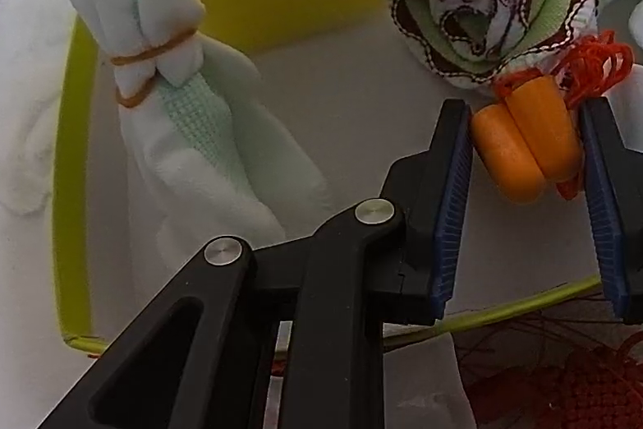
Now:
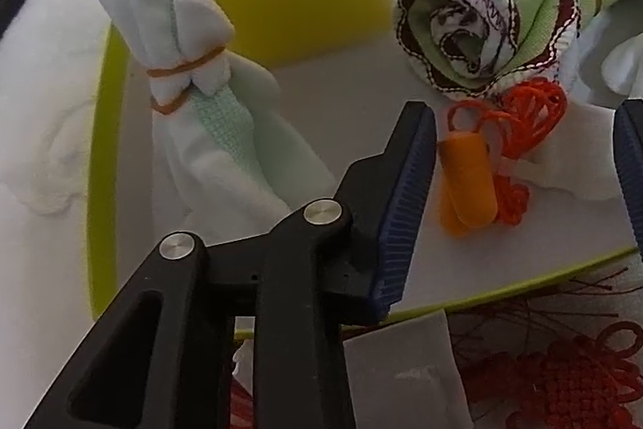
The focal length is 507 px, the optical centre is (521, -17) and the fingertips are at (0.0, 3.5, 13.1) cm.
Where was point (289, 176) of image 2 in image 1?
[274, 176]
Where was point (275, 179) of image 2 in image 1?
[258, 180]
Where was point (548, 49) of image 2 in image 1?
[563, 28]
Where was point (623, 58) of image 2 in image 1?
out of view
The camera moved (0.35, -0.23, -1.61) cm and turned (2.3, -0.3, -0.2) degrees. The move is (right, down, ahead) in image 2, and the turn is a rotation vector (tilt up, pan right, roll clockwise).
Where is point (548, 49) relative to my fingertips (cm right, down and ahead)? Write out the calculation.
In image 1: (563, 28)
Lens distortion: small
With the camera's turn undone = (563, 28) rotated by (-2.3, 0.3, 0.2) degrees = (566, 49)
Shift in x = 566 - 548 = 18 px
Pixels from centre = 566 - 521 = 45 px
Depth = (focal length * move right - pixels from centre * move ahead) / shift = (507 * 0.35 - 45 * (-1.61)) / 18 = (177.45 - (-72.45)) / 18 = 249.9 / 18 = 13.9 cm
Right of the camera = (x - centre x) * depth / focal length = (548 - 521) * 13.9 / 507 = 0.7 cm
Down from the camera = (y - centre y) * depth / focal length = (49 - (-17)) * 13.9 / 507 = 1.8 cm
From the fingertips = (right, down, depth) - fingertips = (0.7, 1.8, 13.9) - (0.0, 3.5, 13.1) = (0.7, -1.7, 0.8) cm
Is that point where the fingertips would close? maybe
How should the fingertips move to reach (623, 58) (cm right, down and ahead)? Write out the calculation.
In image 1: out of view, so can't triangulate
Depth ~ 15.4 cm
Right of the camera = (x - centre x) * depth / focal length = (623 - 521) * 15.4 / 507 = 3.1 cm
Down from the camera = (y - centre y) * depth / focal length = (58 - (-17)) * 15.4 / 507 = 2.3 cm
From the fingertips = (right, down, depth) - fingertips = (3.1, 2.3, 15.4) - (0.0, 3.5, 13.1) = (3.1, -1.2, 2.3) cm
Is that point where the fingertips would close? no
